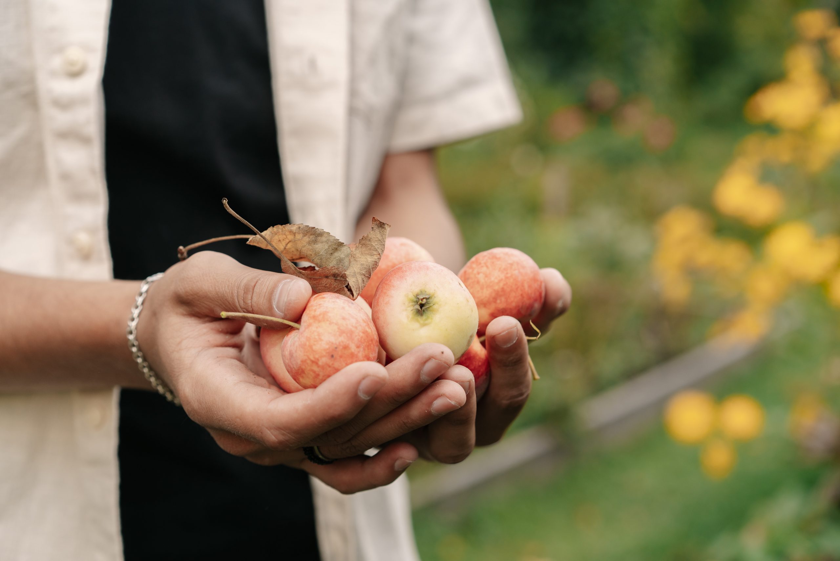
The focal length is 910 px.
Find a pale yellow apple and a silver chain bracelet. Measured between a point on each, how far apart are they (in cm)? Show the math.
Pale yellow apple: pixel (423, 309), depth ≈ 44.7 cm
Silver chain bracelet: pixel (137, 347), depth ≈ 47.5 cm
Difference in the image plane ≈ 15.1 cm
Depth difference = 47.5 − 44.7 = 2.8 cm
Total distance = √(difference in the image plane² + depth difference²) = √(15.1² + 2.8²) = 15.4 cm
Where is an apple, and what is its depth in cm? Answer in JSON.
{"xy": [319, 342], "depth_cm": 42.2}
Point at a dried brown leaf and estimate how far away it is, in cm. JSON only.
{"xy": [327, 257], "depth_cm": 45.1}
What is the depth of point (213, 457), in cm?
54.7
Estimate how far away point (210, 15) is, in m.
0.55
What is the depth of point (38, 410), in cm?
51.5
